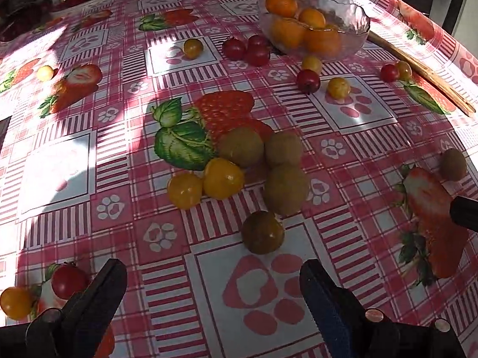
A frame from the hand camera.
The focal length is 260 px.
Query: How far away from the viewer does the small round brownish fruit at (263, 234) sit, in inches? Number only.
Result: 5
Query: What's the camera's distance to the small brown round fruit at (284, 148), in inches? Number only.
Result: 6
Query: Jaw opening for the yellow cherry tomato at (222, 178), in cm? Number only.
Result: 2
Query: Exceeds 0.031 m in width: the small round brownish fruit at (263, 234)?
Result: Nope.
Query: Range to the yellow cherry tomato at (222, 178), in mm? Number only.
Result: 140
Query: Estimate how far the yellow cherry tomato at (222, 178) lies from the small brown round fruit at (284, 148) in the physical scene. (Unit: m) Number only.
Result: 0.04
